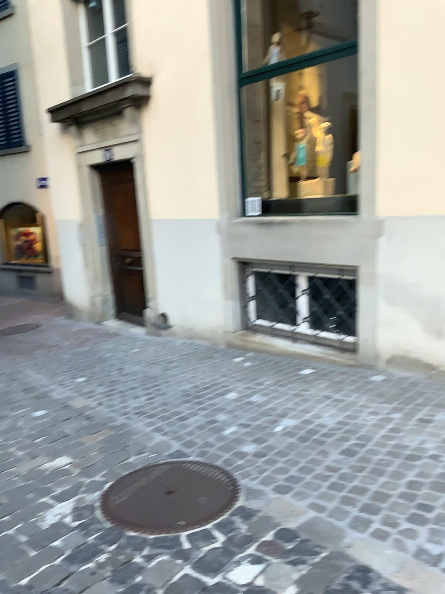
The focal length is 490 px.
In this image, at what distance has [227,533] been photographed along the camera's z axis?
7.33ft

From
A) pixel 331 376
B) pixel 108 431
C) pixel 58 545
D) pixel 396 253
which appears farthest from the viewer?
pixel 331 376

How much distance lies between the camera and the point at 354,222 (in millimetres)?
4004

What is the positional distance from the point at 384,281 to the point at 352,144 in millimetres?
1134

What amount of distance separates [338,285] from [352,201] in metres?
0.73

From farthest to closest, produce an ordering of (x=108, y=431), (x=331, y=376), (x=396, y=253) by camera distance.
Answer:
(x=331, y=376) → (x=396, y=253) → (x=108, y=431)

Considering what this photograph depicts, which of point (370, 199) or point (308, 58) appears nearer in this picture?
point (370, 199)

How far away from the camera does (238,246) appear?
498 centimetres

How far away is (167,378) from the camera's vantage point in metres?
4.61

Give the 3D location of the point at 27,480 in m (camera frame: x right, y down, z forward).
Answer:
(-1.13, 1.11, 2.88)

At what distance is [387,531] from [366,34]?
333 centimetres

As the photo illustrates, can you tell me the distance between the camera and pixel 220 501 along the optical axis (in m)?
2.52

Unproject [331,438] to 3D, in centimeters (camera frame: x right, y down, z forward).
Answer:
(68, 91, 304)

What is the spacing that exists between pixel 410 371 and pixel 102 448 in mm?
2404

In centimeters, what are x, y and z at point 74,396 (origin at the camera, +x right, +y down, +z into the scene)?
(-129, 93, 432)

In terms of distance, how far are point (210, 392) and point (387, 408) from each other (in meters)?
1.43

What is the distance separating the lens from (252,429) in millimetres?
3312

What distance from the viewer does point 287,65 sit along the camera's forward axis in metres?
4.42

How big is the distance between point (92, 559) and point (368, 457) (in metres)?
1.53

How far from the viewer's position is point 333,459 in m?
2.78

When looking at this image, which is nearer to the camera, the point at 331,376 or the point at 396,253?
the point at 396,253

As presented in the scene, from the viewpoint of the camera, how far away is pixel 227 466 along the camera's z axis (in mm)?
2871
